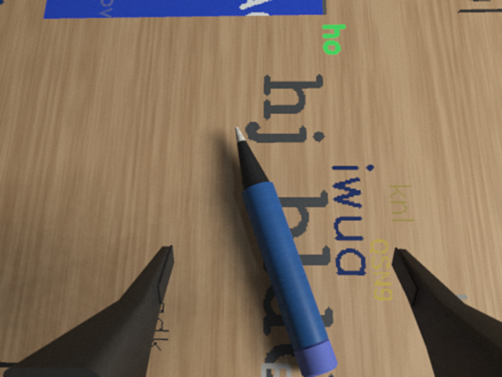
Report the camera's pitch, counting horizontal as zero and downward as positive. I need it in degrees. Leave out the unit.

74

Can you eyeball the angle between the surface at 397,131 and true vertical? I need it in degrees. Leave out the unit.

90

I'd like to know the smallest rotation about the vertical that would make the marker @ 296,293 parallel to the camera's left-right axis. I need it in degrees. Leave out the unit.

72

